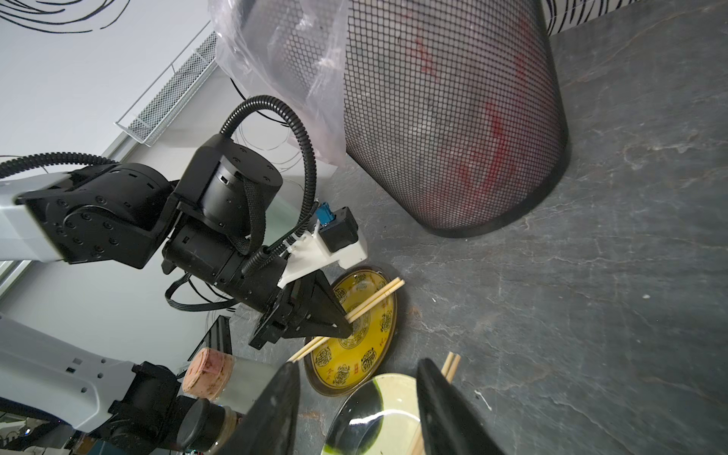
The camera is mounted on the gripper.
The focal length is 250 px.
**Question:** The packaging at <281, 40> is how far from the camera in cm?
**Answer:** It's roughly 15.6cm from the lens.

**Question:** Suppose you drive the end effector forward by 40cm. Would you still come up short of the stick at <395, 283>? Answer yes or no.
**Answer:** No.

**Question:** Looking at the gripper, is the yellow patterned dish at <342, 362> off to its left or its right?
**Answer:** For the yellow patterned dish at <342, 362>, it's left.

**Question:** to point at the packaging at <281, 40> how must the gripper move in left right and up down
I need it in cm.
**Answer:** Approximately 4.8cm to the left and 11.4cm up.

